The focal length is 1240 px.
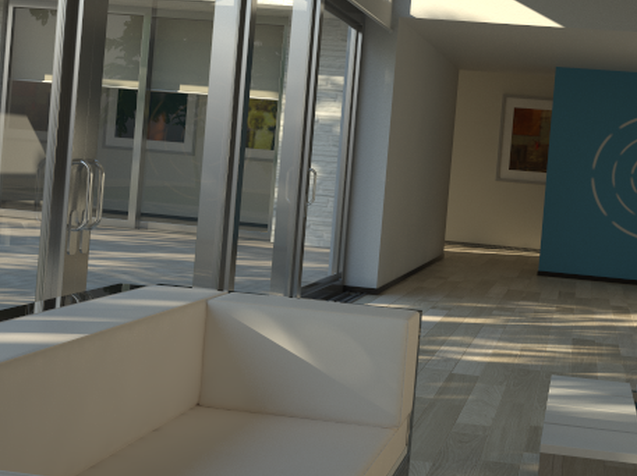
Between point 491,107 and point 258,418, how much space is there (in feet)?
45.7

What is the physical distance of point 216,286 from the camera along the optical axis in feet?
19.3

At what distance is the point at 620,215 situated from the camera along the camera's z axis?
1265 centimetres

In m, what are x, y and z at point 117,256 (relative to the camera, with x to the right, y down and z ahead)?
(-0.73, 0.07, 4.59)

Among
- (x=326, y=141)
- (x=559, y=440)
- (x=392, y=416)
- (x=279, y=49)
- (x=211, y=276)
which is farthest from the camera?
(x=326, y=141)

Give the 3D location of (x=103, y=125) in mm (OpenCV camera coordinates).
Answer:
(-745, -392, 4337)

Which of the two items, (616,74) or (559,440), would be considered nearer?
(559,440)

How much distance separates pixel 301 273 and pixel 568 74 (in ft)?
19.3

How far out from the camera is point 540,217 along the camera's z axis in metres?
16.6

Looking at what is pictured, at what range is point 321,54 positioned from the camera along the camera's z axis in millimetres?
8423

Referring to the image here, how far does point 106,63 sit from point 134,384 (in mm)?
1824

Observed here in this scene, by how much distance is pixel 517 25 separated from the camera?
374 inches

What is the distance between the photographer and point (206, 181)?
5566mm

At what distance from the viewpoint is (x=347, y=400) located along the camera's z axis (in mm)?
3175

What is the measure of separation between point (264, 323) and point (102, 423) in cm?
70

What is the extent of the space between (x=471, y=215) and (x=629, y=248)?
4323mm

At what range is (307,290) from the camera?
8664mm

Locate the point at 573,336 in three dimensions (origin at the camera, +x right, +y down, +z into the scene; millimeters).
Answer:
(1696, 654, 8167)

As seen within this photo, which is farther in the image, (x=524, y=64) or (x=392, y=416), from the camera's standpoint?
(x=524, y=64)

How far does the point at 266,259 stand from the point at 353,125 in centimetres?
274

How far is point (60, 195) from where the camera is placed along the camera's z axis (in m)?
4.01

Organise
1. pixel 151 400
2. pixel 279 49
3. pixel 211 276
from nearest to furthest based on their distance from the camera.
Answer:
pixel 151 400 → pixel 211 276 → pixel 279 49

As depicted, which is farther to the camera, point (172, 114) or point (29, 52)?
point (172, 114)
